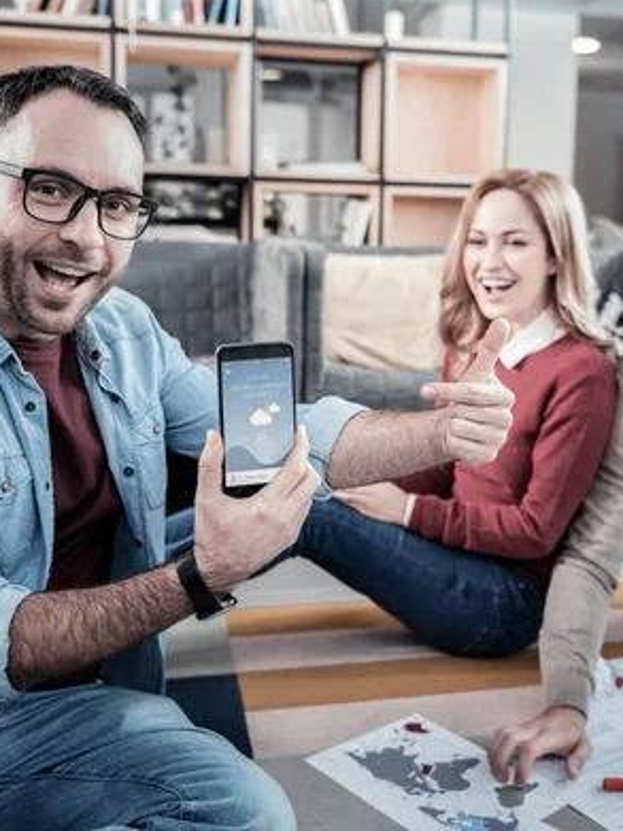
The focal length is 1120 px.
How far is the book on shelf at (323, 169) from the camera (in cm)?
458.6
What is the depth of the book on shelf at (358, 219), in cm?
464.8
